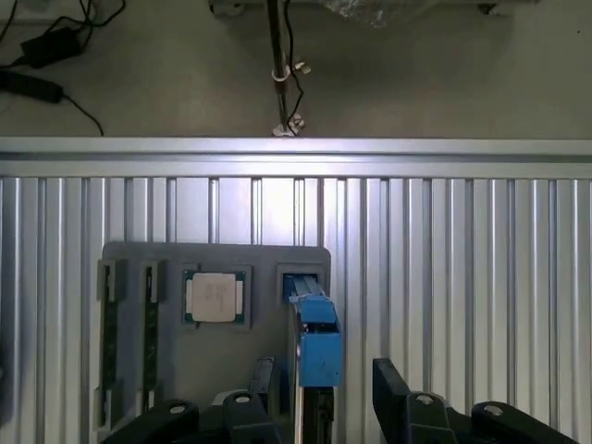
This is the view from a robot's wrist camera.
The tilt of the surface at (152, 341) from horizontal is 80°.
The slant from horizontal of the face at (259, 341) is 4°.
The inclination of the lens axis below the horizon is 88°.
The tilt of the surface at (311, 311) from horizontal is 47°.
